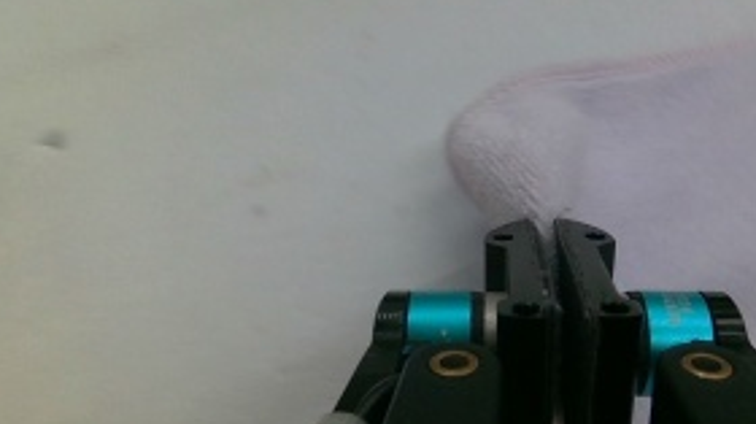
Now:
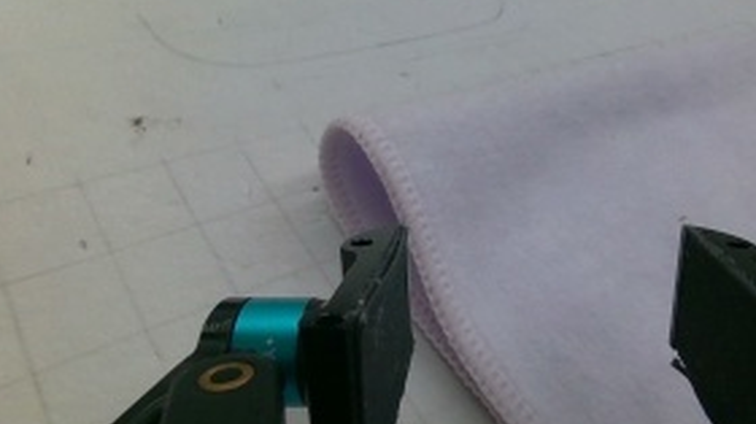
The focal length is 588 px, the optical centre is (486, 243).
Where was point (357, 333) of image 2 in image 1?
on the gripper
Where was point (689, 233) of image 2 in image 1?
on the gripper
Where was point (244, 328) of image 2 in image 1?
on the gripper
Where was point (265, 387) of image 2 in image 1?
on the gripper
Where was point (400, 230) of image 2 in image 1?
on the gripper
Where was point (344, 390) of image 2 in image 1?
on the gripper
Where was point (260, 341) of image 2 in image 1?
on the gripper
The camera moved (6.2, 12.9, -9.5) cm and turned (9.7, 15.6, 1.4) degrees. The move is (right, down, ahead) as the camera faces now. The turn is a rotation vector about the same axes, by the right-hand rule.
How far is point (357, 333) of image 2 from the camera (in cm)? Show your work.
Match in image 1: it moves with the camera, so can't triangulate
Depth by eye ≈ 7.0 cm
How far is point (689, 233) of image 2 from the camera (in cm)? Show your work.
Match in image 1: it moves with the camera, so can't triangulate
Depth by eye ≈ 9.8 cm
